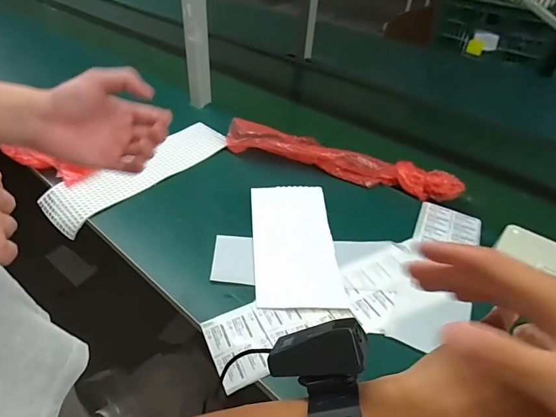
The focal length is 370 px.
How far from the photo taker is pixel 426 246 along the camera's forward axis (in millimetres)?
279

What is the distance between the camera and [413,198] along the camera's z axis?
68.8 centimetres

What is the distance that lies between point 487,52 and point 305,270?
1395mm

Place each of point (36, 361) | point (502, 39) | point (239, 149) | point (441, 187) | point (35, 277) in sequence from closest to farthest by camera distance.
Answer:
1. point (36, 361)
2. point (441, 187)
3. point (239, 149)
4. point (35, 277)
5. point (502, 39)

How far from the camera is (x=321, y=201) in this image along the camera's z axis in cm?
63.7

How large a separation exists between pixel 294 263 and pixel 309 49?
77.8cm

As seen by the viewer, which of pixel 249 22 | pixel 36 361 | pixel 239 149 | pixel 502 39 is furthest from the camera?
pixel 502 39

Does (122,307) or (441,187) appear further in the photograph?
(122,307)

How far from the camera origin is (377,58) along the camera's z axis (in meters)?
1.058

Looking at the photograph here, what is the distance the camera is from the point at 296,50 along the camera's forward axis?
1.120m

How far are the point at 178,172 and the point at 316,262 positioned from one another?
12.72 inches

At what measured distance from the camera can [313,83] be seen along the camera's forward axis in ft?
3.790

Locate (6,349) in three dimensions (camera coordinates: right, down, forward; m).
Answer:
(-0.211, 0.110, 0.271)

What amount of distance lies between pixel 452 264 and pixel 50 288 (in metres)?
1.410

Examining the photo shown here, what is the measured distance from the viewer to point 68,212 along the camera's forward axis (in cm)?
61.2

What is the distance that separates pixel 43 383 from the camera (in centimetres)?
29.6

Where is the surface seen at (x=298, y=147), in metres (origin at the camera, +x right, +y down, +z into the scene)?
(0.038, -0.117, 0.717)

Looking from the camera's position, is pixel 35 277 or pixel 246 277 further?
pixel 35 277

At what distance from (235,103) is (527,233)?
639 mm

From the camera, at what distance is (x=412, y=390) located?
262 mm

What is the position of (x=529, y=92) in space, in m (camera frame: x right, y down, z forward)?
(0.888, -0.414, 1.418)

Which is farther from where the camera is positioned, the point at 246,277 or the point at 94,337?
the point at 94,337

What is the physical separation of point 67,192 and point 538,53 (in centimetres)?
153.0
